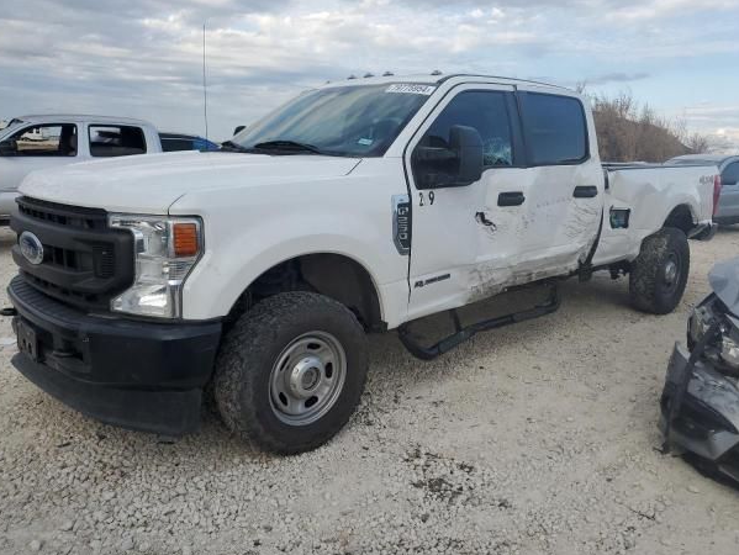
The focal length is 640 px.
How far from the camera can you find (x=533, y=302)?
6.35 metres

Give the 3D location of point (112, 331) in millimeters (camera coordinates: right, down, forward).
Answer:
(-1105, 231, 2781)

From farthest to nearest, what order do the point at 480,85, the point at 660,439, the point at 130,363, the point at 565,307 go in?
the point at 565,307, the point at 480,85, the point at 660,439, the point at 130,363

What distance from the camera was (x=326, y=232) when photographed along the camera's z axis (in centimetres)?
321

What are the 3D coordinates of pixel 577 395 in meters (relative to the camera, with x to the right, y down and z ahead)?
(1.38, 0.78, 4.23)

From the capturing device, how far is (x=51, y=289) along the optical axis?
3160 millimetres

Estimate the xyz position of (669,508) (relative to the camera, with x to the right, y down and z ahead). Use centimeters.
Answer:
(140, 108, 297)

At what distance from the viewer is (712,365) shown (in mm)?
3185

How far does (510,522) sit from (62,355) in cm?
216

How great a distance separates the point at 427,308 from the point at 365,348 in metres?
0.61

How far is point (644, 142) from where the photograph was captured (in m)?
23.1

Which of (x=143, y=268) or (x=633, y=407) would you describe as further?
(x=633, y=407)

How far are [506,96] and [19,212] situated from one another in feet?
10.3

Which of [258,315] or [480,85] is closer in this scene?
[258,315]

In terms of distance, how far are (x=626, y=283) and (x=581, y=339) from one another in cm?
244

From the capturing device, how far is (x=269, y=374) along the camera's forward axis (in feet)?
10.1

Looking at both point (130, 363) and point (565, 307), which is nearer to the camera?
point (130, 363)

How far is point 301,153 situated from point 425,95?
0.86m

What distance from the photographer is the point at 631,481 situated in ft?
10.5

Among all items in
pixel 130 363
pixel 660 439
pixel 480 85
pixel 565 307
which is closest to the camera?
pixel 130 363

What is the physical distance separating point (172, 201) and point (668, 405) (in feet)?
8.89

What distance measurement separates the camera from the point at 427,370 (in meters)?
4.55

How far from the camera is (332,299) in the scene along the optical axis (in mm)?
3557
